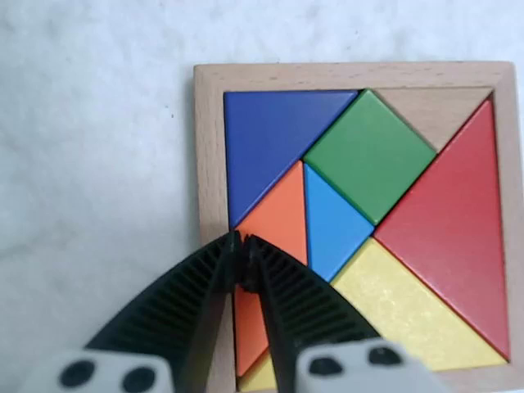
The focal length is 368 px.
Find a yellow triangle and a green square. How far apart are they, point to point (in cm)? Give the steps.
Yellow triangle: at (401, 304), depth ≈ 13.1 cm
Green square: at (368, 156), depth ≈ 13.1 cm
Difference in the image plane ≈ 5.3 cm
Depth difference = 13.1 - 13.1 = 0.0 cm
Distance = √(difference in the image plane² + depth difference²) = √(5.3² + 0.0²) = 5.3 cm
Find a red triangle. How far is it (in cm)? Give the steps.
Location: (450, 237)
Edges: (373, 237), (501, 228)
Size in the image = √((501 - 373)² + (237 - 228)²) = 128 px
Actual size ≈ 4.9 cm
Distance = focal length × actual size / size in the image = 368 × 4.9 / 128 = 14.1 cm
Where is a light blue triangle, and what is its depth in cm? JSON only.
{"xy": [331, 230], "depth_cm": 12.8}
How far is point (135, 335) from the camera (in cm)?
8.5
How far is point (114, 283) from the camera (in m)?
0.130
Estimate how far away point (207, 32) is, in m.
0.138
